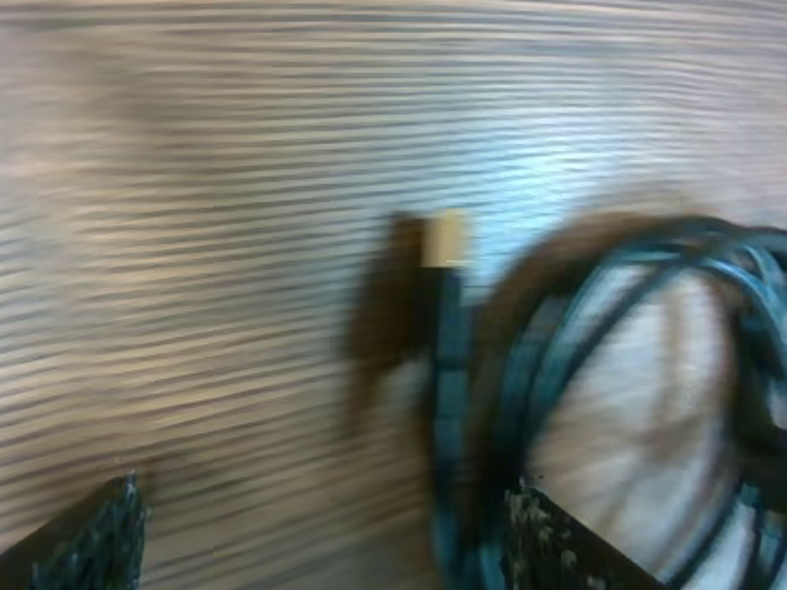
Question: Which of the gold-tipped plug or the coil would come nearer the other if slid rightward in the camera's view?
Answer: the gold-tipped plug

Question: Which way, right or left, should the coil be pushed, as seen from the camera, to bring it to the middle of the picture?
Answer: left

